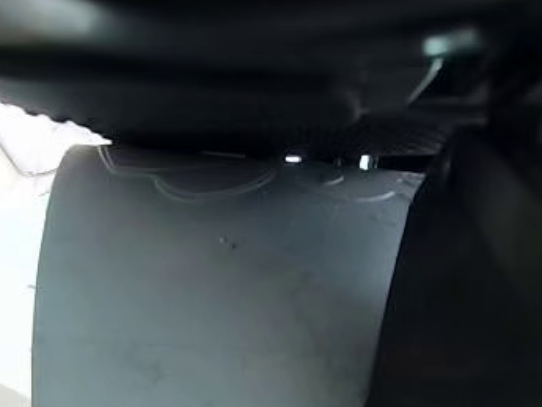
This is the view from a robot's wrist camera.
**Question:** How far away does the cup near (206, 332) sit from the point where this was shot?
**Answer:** 7.1 cm.

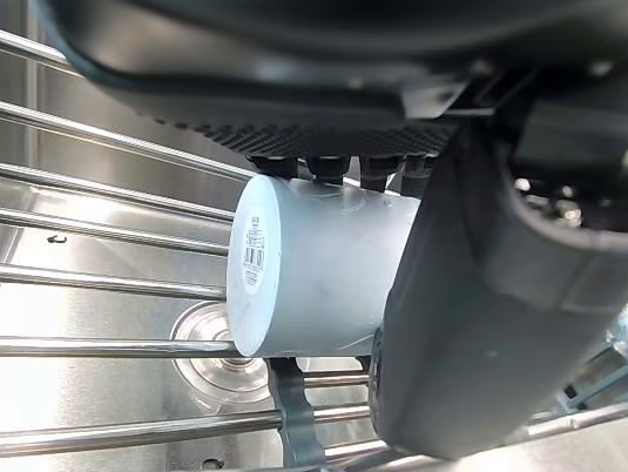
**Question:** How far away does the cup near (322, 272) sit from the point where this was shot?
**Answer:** 9.5 cm.

